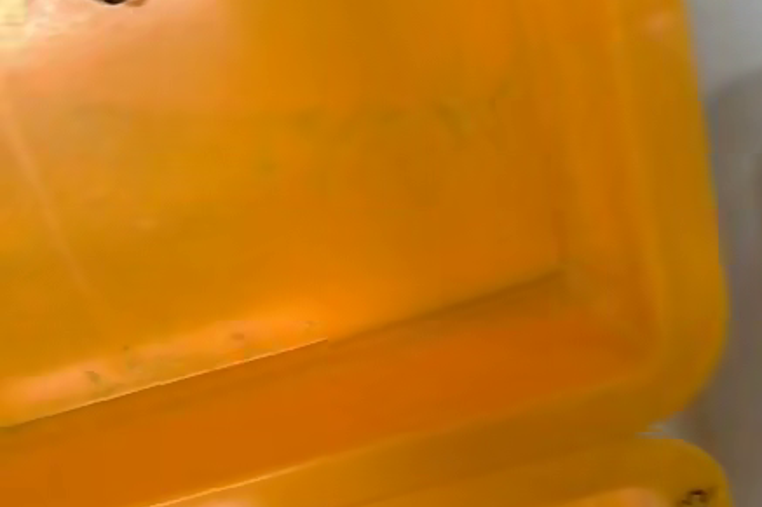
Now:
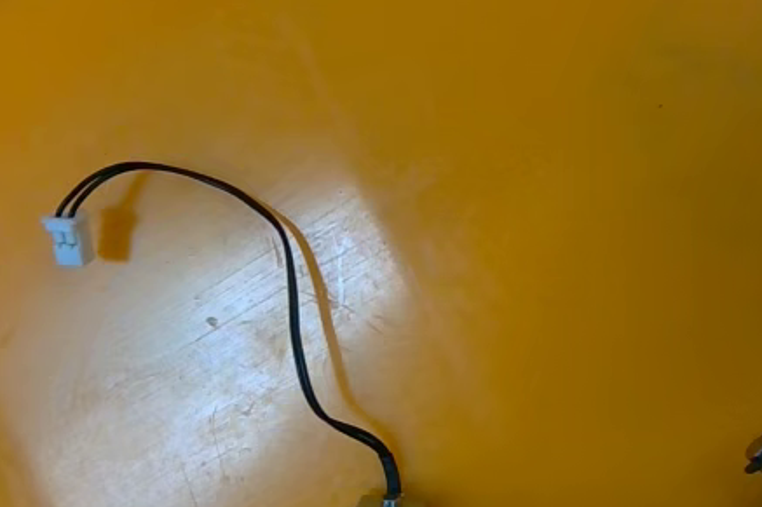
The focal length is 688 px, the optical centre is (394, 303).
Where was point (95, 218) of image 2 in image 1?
out of view
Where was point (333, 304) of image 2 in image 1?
out of view
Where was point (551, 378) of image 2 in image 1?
out of view
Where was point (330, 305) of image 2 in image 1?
out of view
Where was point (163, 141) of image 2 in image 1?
out of view
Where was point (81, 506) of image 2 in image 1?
out of view
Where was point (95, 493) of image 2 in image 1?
out of view
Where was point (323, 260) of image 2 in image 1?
out of view
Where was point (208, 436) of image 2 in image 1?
out of view
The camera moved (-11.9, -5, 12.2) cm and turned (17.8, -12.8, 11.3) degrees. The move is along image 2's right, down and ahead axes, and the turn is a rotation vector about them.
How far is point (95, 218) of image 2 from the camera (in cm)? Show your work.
Same point in image 1: out of view, so can't triangulate
Depth: about 11.2 cm
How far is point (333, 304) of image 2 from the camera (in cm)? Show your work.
Same point in image 1: out of view, so can't triangulate
Depth: about 10.6 cm
